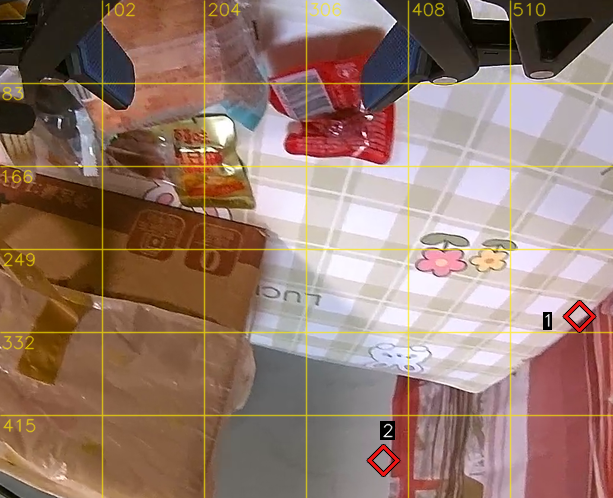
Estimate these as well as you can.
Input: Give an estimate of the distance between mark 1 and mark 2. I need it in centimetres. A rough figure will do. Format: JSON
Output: {"value_cm": 83}
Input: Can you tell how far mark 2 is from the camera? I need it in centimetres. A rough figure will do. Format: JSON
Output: {"value_cm": 106}
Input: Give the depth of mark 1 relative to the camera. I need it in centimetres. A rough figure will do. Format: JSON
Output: {"value_cm": 38}
